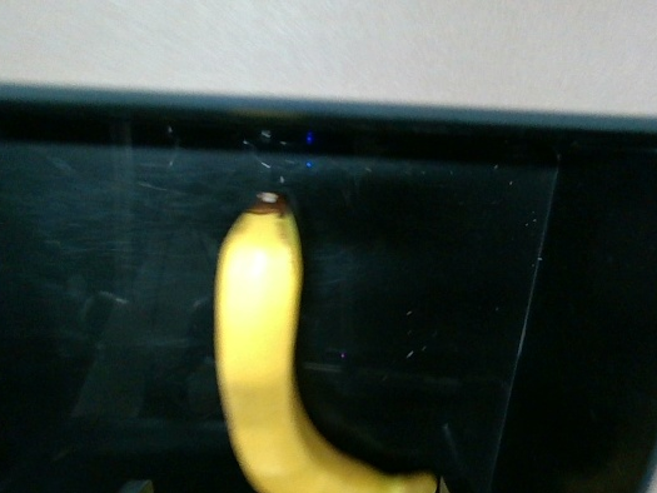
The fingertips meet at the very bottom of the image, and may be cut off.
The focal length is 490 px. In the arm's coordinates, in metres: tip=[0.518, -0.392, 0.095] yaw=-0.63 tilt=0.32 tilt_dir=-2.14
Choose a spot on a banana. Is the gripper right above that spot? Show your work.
Banana: pixel (270, 388)
Where the gripper would land: (306, 351)
Offset right in the picture ≈ -0.016 m
Offset up in the picture ≈ 0.000 m
Picture right, in the arm's axes = (cos(yaw), sin(yaw)) = (cos(-0.63), sin(-0.63)) = (0.808, -0.589)
Picture up, in the arm's axes = (-sin(yaw), cos(yaw)) = (0.589, 0.808)
Move = offset right × picture right + offset up × picture up = -0.016 × (0.808, -0.589) + 0.000 × (0.589, 0.808) = (-0.013, 0.009) m
Goal = tip + move = (0.518, -0.392) + (-0.013, 0.009) = (0.505, -0.383) m
Distance to move = √((-0.013)² + 0.009²) = 0.016 m
Lined up (within 0.02 m)? 0.016 < 0.02, so yes
